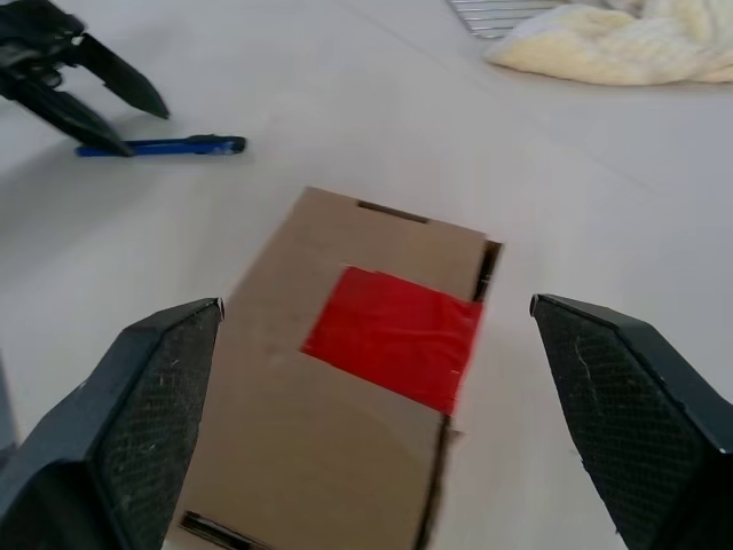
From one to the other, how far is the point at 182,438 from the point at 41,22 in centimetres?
31.2

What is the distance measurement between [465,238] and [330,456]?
4.25 inches

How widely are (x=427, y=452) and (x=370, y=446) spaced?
1.7 cm

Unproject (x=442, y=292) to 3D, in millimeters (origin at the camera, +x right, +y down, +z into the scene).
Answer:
(32, 8, 175)

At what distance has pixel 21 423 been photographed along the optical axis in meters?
0.200

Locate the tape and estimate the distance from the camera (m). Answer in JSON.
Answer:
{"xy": [394, 335], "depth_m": 0.161}

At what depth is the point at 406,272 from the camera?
7.21 inches

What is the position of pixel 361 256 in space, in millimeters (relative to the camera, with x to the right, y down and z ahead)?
(0, -7, 189)

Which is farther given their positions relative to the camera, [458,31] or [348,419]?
[458,31]

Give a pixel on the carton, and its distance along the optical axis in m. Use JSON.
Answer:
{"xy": [309, 458], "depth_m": 0.133}

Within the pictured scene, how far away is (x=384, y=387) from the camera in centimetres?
14.8

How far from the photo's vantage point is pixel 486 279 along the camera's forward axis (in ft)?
0.599

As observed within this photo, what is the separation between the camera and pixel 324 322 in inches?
6.50

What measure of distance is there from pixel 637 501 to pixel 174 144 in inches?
12.54

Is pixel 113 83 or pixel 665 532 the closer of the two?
pixel 665 532

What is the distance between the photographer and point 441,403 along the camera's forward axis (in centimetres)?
14.5

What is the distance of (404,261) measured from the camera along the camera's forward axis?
7.36 inches

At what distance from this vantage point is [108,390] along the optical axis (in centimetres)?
6.1

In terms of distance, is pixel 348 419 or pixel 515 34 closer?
pixel 348 419
